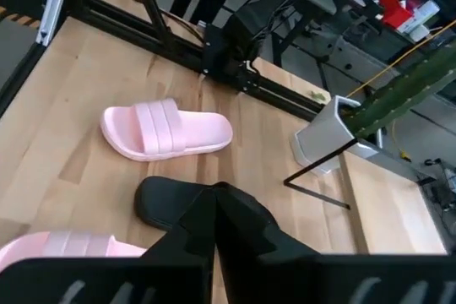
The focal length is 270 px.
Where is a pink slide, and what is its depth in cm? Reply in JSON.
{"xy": [154, 132], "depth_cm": 44.0}
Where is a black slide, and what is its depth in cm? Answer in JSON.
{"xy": [165, 195], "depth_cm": 41.6}
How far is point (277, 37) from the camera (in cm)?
291.4
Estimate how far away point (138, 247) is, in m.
0.389
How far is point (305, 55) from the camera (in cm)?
306.9
